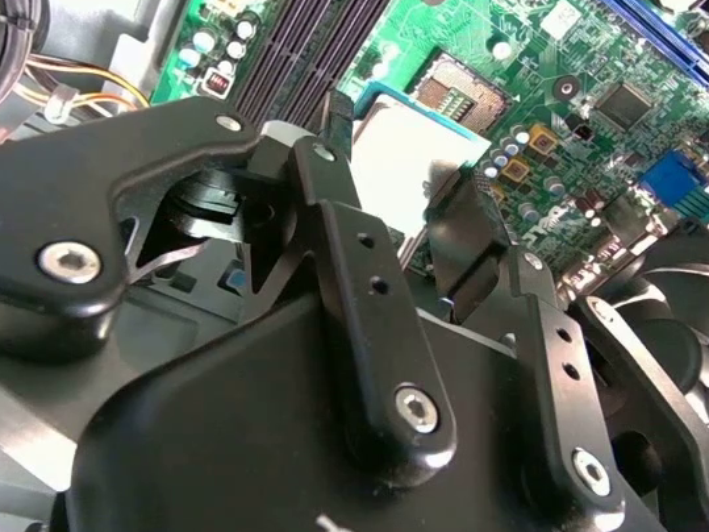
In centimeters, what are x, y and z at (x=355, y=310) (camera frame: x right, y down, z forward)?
(0.0, 0.6, 7.8)

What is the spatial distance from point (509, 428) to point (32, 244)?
7.4 centimetres

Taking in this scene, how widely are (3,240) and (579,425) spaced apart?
0.282 ft

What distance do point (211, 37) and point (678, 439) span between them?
20.8 centimetres

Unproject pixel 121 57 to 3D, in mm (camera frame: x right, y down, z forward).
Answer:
(-102, -92, 228)

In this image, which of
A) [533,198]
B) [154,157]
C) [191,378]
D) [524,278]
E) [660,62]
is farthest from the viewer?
[533,198]

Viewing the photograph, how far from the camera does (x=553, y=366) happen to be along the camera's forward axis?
0.302 feet

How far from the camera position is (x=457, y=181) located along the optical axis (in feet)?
0.547

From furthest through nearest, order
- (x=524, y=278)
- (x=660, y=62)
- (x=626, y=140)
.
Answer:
(x=626, y=140), (x=660, y=62), (x=524, y=278)

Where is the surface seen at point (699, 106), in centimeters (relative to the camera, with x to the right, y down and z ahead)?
(16.0, -7.4, 23.3)

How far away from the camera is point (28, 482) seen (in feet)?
0.712

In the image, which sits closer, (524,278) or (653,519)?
(653,519)

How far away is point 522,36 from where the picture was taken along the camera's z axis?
214 mm

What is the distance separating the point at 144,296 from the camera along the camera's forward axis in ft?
1.051

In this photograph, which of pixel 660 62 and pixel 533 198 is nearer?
pixel 660 62

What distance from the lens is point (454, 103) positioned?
233 millimetres

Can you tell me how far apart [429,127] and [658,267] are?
0.134 meters

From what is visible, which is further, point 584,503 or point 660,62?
point 660,62

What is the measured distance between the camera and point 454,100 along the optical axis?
23.3 cm

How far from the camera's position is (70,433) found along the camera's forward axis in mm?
67

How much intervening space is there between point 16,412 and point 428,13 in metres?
0.200

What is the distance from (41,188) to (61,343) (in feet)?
0.074

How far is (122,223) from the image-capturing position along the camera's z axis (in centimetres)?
8.9
